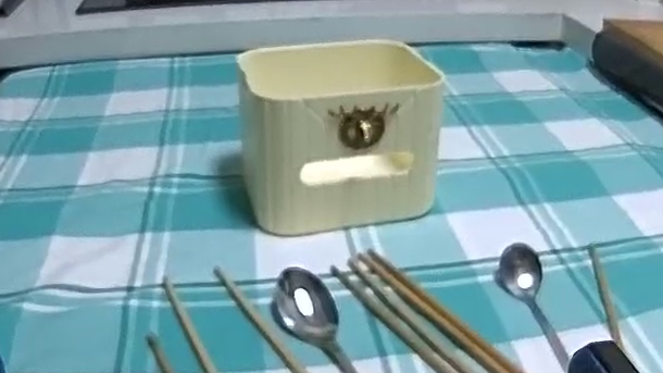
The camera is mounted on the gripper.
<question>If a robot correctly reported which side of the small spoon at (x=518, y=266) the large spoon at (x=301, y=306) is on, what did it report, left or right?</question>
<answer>Left.</answer>
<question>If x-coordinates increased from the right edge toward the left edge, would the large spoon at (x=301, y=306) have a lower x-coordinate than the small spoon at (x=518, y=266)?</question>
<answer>No.</answer>
